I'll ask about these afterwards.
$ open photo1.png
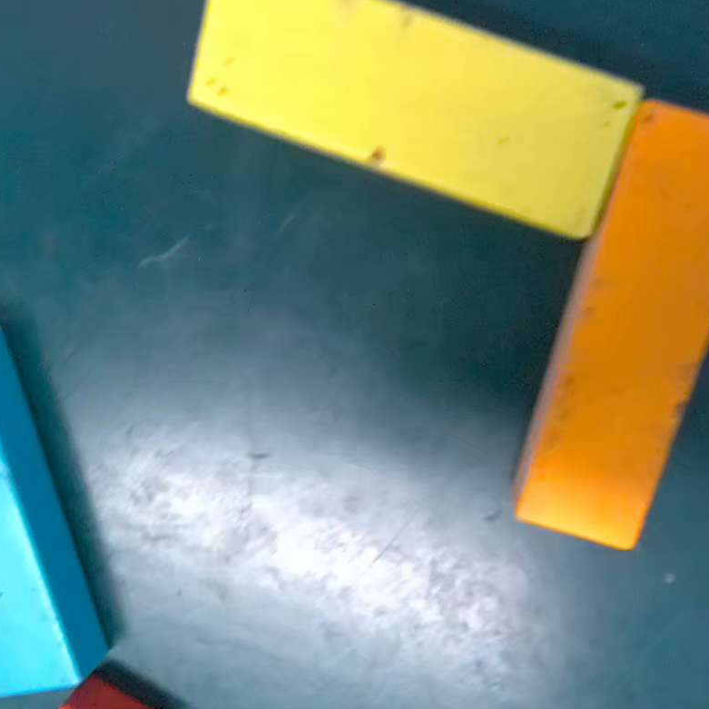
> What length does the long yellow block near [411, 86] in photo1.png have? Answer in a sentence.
The overall length of the long yellow block near [411, 86] in photo1.png works out to 91 millimetres.
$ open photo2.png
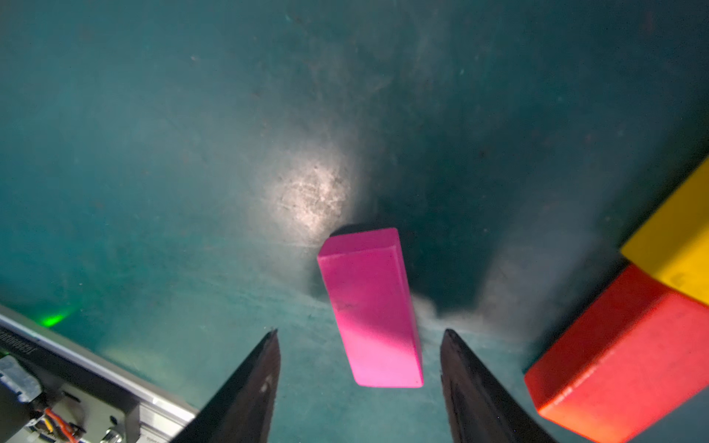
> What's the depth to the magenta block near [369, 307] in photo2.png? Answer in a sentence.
In camera coordinates, the magenta block near [369, 307] in photo2.png has a depth of 91 millimetres.
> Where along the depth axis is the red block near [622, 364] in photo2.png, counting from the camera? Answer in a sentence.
The distance from the camera to the red block near [622, 364] in photo2.png is 81 millimetres.
